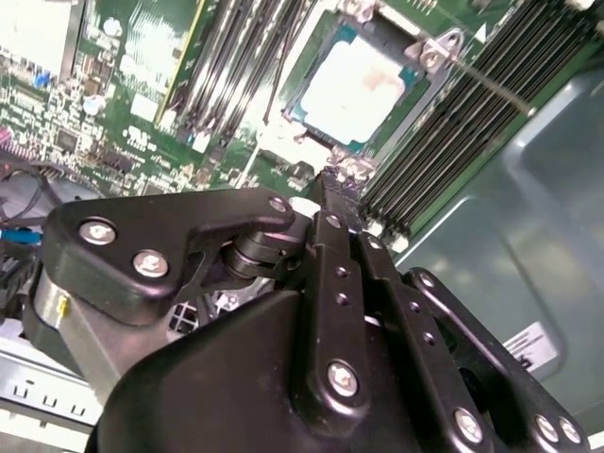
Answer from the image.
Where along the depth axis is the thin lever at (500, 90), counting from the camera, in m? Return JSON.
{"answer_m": 0.192}

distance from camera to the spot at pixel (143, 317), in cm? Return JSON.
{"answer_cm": 6.9}

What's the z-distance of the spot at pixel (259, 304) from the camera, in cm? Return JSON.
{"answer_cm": 8.1}

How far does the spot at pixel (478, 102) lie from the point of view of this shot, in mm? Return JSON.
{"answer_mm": 197}

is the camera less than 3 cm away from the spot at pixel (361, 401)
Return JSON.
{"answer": false}

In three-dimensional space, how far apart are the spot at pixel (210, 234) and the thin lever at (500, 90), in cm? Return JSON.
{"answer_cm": 17.6}

